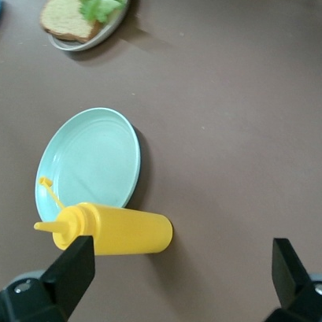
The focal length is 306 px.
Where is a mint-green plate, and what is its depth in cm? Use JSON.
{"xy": [90, 161], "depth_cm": 47.7}
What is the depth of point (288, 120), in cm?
37.2
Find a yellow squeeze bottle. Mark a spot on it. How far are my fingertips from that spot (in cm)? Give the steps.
Where the fingertips would meet: pixel (185, 245), depth ≈ 16.4 cm
Yellow squeeze bottle: pixel (113, 231), depth ≈ 28.8 cm
Ahead = object depth − fingertip depth = 28.8 − 16.4 = 12.4 cm
Right of the fingertips ≈ -7.7 cm
Down from the fingertips ≈ 3.3 cm
Total distance = √(ahead² + right² + down²) = √(12.4² + (-7.7)² + 3.3²) = 15.0 cm
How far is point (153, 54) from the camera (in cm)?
50.5
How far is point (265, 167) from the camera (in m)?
0.365
